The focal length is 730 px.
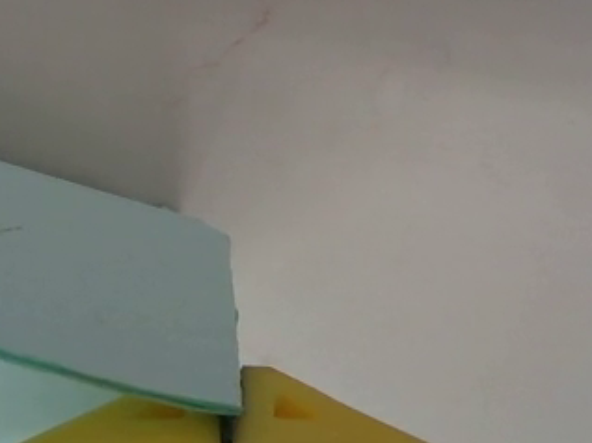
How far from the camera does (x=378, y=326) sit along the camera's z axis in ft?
0.708

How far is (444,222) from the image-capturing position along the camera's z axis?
21.3cm

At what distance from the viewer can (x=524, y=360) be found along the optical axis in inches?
8.65

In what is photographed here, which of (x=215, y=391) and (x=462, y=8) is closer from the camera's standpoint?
(x=215, y=391)

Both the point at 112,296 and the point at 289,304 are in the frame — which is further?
the point at 289,304

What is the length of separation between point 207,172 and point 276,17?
1.88 inches

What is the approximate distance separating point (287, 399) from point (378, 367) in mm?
136

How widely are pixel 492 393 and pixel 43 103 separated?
153mm

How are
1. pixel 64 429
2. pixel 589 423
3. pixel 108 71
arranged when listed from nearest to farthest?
1. pixel 64 429
2. pixel 108 71
3. pixel 589 423

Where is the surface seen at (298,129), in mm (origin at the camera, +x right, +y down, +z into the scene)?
(1, -26, 207)

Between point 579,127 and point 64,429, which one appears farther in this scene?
point 579,127

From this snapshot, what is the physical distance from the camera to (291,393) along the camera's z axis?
0.086m

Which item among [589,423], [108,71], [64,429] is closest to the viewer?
[64,429]

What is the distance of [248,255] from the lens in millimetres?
211

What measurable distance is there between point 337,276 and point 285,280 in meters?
0.015

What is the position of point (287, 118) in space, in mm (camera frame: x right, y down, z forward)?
(-3, -29, 206)

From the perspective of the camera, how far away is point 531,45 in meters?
0.208

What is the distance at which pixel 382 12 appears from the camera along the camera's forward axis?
204mm

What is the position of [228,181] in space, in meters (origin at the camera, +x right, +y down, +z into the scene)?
(-0.020, -0.012, 0.208)

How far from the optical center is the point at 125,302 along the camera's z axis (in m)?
0.089

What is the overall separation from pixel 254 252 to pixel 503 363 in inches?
3.06

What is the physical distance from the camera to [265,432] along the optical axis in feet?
0.253
